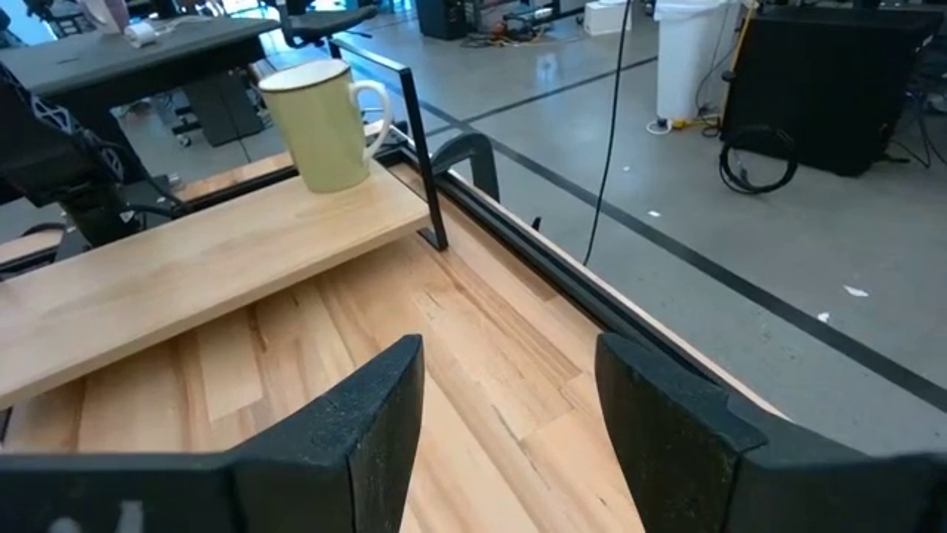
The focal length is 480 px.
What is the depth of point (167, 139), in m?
3.249
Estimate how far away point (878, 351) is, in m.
1.268
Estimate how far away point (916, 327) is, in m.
1.313
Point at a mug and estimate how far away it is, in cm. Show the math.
Location: (311, 91)
Edge pixels: (308, 63), (365, 177)
Apparent span = √((365 − 308)² + (177 − 63)²) = 127 px
True span ≈ 12.7 cm
Depth = focal length × true span ÷ apparent span = 480 × 12.7 ÷ 127 = 48.0 cm
